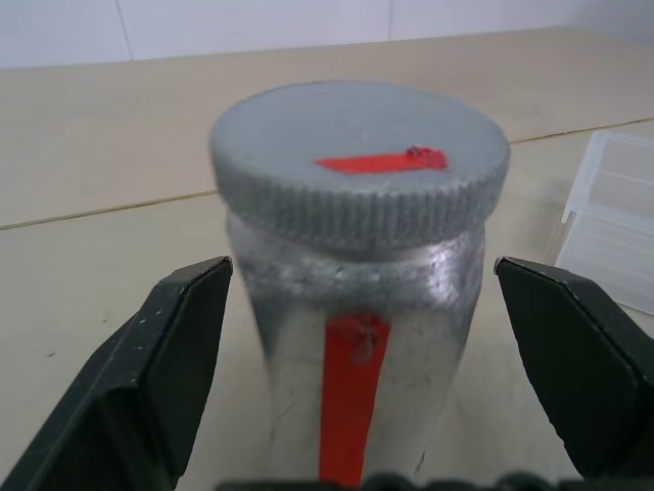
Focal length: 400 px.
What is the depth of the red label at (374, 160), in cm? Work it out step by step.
Physical size: about 1.9 cm
Endpoints: (316, 163), (445, 157)
Size in pixels = sqrt((445 - 316)^2 + (163 - 157)^2) = 129 px
Depth = focal length * physical size / size in pixels = 400 * 1.9 / 129 = 5.9 cm
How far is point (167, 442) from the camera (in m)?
0.063
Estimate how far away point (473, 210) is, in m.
0.061
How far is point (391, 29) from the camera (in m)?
0.669
